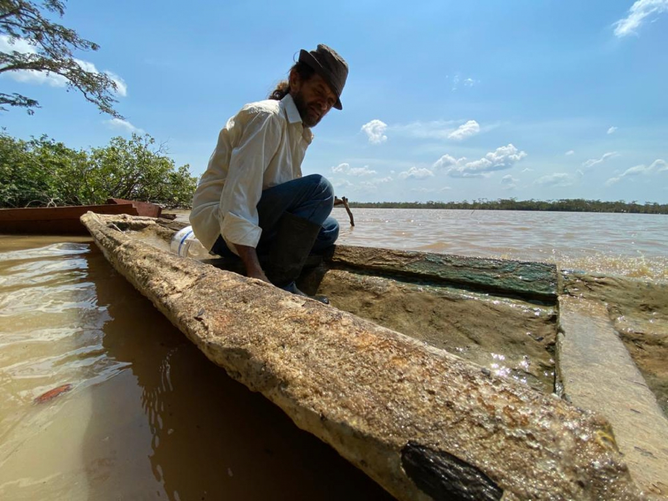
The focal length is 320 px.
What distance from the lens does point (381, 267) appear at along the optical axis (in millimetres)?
1891

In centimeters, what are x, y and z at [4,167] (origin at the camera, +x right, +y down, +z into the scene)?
(-842, -211, 817)

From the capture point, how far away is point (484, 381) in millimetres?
462

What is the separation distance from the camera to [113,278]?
250cm

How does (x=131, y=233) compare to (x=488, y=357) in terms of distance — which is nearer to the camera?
(x=488, y=357)

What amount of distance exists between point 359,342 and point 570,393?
0.57m

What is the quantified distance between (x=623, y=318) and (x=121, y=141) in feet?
36.4

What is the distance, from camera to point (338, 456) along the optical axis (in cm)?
78

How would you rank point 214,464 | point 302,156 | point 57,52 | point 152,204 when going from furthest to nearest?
point 57,52, point 152,204, point 302,156, point 214,464

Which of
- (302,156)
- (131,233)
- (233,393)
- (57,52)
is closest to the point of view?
(233,393)

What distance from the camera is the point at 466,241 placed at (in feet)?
21.1

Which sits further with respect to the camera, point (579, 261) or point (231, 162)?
point (579, 261)

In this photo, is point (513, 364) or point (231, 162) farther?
point (231, 162)

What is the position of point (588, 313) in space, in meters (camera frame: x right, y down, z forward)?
(1.00, 0.25, 1.25)

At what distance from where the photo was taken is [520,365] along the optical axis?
1100 mm

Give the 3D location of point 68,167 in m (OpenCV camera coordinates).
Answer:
(-6.76, -2.11, 8.14)

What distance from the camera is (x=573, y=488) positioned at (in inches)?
13.5

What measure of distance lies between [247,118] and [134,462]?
54.3 inches

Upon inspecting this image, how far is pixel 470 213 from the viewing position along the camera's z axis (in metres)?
27.9

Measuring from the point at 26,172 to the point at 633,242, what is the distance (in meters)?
14.0

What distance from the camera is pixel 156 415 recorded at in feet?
2.99

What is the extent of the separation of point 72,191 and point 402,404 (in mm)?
10315

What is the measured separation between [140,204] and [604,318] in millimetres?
6537
